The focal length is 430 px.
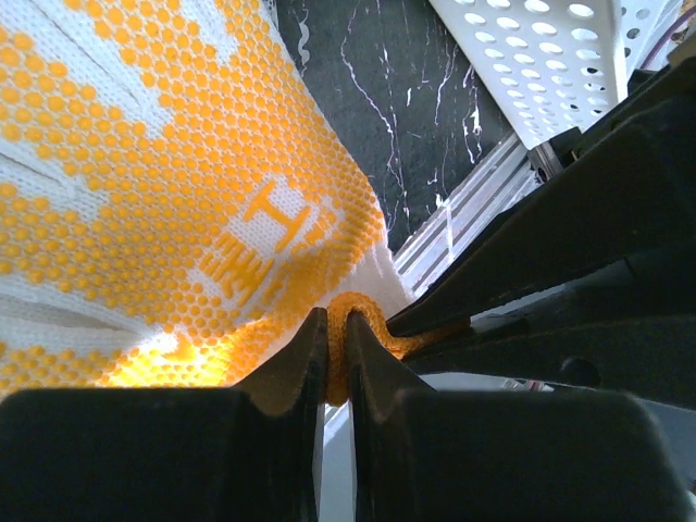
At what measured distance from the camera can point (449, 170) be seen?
0.27 metres

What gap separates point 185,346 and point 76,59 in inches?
3.30

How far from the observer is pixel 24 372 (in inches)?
4.16

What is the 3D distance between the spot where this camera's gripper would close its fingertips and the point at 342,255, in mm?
25

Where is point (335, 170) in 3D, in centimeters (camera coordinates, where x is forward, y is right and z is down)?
(15.3, -0.2, -3.4)

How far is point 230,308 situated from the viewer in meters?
0.14

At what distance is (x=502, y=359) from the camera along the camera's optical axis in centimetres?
11.5

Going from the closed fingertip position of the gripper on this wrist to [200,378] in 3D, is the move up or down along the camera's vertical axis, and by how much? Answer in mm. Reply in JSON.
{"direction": "down", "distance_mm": 20}

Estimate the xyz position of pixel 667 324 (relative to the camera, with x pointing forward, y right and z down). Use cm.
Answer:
(7.6, 5.9, 1.1)

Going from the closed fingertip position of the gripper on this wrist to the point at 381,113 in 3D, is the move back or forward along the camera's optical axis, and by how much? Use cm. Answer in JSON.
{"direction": "forward", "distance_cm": 5.2}

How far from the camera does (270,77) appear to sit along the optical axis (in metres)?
0.13

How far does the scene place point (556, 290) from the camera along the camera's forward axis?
0.11 metres

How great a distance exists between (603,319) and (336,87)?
13.1cm

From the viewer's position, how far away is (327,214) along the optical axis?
6.00 inches

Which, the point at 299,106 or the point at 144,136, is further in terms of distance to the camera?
the point at 299,106

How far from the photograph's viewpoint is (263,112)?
131 mm

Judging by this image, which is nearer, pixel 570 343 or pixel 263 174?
pixel 570 343

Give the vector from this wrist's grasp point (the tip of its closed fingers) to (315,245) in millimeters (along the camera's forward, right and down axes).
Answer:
(3, -8, -26)

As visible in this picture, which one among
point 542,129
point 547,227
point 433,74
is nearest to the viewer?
point 547,227

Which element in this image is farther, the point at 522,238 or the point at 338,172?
the point at 338,172

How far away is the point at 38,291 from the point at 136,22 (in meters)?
0.07

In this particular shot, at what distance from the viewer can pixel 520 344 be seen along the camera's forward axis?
0.11m

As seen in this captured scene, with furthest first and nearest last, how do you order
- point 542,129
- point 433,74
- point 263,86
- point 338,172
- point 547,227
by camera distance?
point 542,129 > point 433,74 > point 338,172 > point 263,86 > point 547,227

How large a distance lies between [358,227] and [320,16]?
7.8 centimetres

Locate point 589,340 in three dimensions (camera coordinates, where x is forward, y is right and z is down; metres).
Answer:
(0.093, 0.055, 0.017)

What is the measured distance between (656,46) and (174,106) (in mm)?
410

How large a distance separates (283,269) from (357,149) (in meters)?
0.08
